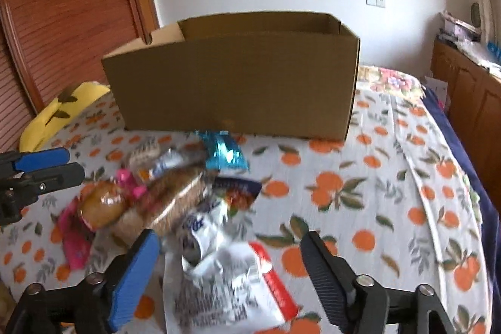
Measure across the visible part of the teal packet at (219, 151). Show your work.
Actual size ≈ 3.1 cm
Edge pixels: (208, 156), (237, 144)
Size in pixels = √((237 − 208)² + (156 − 144)²) = 31 px
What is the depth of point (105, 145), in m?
0.31
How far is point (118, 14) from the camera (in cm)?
84.2
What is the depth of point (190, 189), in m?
0.18
